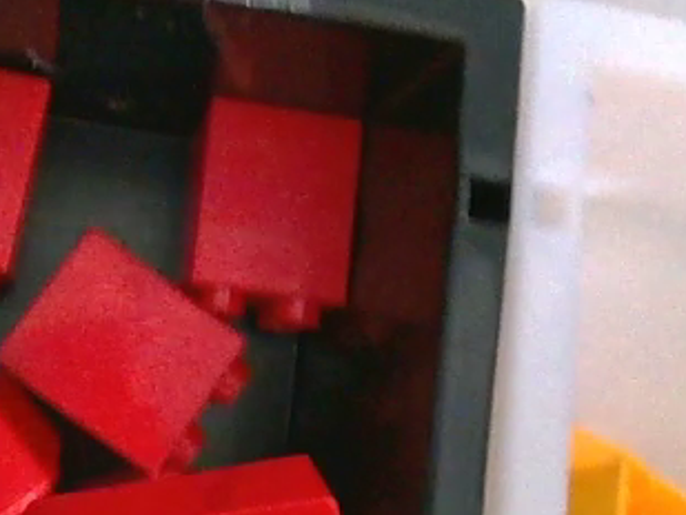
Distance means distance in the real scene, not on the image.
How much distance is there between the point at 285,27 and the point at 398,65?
22 millimetres

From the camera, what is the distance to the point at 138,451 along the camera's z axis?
0.526 feet

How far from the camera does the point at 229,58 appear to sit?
0.15 m

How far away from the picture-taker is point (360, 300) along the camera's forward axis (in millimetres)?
171

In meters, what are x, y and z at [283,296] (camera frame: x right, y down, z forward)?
(-0.012, 0.008, 0.175)

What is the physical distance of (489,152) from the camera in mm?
141

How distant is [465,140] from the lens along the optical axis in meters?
0.14

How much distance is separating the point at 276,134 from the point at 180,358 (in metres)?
0.05

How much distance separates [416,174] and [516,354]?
0.04m

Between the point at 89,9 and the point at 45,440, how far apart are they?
0.08m

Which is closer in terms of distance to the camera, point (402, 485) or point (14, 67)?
point (402, 485)

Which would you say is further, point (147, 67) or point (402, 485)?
point (147, 67)

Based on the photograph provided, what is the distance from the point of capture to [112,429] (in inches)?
6.26

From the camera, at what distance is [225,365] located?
168 mm

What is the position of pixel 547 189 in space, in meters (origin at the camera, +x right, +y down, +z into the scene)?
(0.031, -0.010, 0.143)

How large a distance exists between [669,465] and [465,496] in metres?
0.12

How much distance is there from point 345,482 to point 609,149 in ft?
0.29

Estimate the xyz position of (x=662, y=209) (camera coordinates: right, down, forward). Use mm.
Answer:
(77, -12, 230)

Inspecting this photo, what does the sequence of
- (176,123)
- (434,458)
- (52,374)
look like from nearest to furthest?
(434,458) → (52,374) → (176,123)

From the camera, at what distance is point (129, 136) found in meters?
0.20

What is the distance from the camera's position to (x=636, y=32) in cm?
15.2

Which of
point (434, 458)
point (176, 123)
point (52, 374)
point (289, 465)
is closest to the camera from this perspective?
point (289, 465)

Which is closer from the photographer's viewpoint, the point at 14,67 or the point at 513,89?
the point at 513,89
